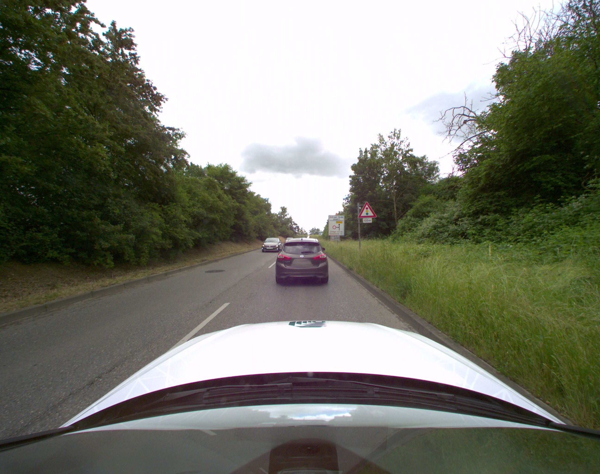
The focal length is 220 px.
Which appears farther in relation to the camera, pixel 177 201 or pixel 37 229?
pixel 177 201

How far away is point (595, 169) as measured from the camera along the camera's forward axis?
9.04 metres

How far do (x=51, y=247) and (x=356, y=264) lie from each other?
403 inches

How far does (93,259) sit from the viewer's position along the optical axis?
846 centimetres

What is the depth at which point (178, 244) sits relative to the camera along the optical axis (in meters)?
12.1

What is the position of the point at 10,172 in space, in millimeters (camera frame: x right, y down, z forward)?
(-6578, -1396, 5023)

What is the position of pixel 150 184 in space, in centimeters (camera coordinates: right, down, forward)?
(-781, -257, 1139)

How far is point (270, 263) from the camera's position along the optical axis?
13.1 meters

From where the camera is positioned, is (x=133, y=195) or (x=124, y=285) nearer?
(x=124, y=285)

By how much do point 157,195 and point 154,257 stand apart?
3373mm

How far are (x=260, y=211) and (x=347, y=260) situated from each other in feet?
95.8

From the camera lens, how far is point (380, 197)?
3158cm

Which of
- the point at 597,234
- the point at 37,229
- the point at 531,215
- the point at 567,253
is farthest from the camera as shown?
the point at 531,215

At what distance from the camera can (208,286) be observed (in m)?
6.97

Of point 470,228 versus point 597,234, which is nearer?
point 597,234

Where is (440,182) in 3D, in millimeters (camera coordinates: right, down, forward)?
(19566, -7561, 32307)

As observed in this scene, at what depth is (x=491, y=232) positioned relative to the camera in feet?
37.8

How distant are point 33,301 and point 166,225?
6591 mm

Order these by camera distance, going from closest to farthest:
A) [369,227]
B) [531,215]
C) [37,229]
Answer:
[37,229], [531,215], [369,227]

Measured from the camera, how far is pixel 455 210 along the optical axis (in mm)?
14179

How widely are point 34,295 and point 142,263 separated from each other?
4.25 meters

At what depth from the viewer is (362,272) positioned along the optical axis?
25.8 feet

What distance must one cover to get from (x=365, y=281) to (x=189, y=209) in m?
11.4
